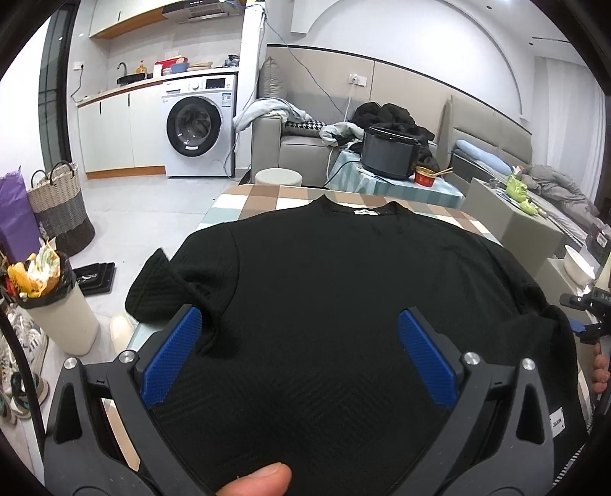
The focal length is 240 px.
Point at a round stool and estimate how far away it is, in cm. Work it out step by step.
Location: (277, 176)
Opposite edges: (255, 175), (302, 177)
Apparent size = sqrt((302 - 255)^2 + (177 - 175)^2) = 47 px
Real size: about 32.7 cm
Depth = focal length * real size / apparent size = 240 * 32.7 / 47 = 167.0 cm
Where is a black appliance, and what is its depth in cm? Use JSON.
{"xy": [389, 153], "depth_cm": 109.8}
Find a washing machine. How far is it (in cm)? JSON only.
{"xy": [198, 107], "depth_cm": 173.4}
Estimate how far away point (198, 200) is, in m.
1.729
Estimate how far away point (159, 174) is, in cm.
221.3
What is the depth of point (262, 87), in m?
1.897
